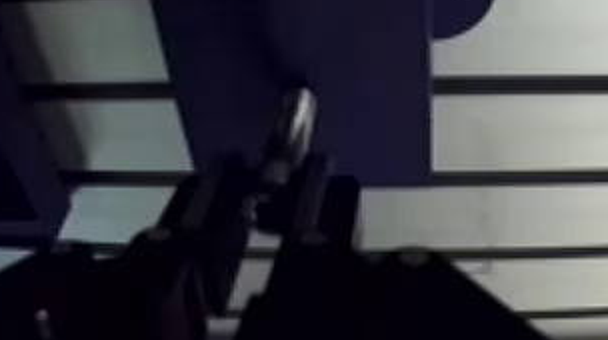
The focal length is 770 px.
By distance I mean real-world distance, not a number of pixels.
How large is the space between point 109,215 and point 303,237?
0.254 meters

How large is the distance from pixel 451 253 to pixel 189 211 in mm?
233

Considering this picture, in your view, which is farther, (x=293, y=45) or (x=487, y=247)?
(x=487, y=247)

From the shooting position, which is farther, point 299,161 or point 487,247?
point 487,247

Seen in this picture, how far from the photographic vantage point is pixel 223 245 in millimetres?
155

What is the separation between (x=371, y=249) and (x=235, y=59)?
173mm

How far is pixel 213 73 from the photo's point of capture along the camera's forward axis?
0.706 feet

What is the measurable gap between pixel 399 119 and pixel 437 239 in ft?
0.484

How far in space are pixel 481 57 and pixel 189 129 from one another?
11.8 centimetres

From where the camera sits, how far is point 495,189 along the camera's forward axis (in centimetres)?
32.8

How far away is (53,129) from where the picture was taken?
338 mm

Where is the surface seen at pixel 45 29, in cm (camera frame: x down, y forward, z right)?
(-5.6, 30.1, -10.8)

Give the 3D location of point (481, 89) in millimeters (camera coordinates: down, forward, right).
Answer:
(-32, 296, 70)

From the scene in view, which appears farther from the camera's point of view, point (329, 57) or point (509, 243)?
point (509, 243)

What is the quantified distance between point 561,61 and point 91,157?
0.211 m

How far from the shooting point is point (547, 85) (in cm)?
29.1

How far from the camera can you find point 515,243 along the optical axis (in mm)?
349

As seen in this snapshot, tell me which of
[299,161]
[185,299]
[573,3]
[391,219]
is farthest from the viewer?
[391,219]

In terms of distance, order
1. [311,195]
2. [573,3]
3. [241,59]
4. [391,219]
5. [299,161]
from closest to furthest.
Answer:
1. [311,195]
2. [299,161]
3. [241,59]
4. [573,3]
5. [391,219]

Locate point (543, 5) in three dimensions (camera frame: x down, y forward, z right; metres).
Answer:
(-0.059, 0.263, 0.086)

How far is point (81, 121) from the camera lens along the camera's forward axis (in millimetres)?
333

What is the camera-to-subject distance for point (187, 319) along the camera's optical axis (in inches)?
5.28

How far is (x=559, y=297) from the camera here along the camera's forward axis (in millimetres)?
373
